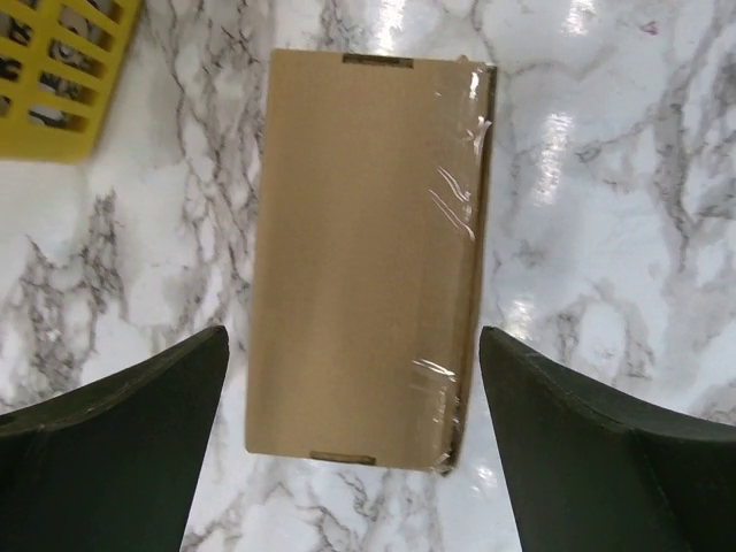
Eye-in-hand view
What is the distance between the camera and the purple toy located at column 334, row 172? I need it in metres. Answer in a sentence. There isn't a purple toy in this view.
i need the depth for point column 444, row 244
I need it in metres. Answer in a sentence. I'd estimate 0.195 m.
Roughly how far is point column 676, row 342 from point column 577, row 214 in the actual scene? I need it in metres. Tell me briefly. Close to 0.089 m.
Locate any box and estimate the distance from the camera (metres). column 357, row 460, 0.204 m
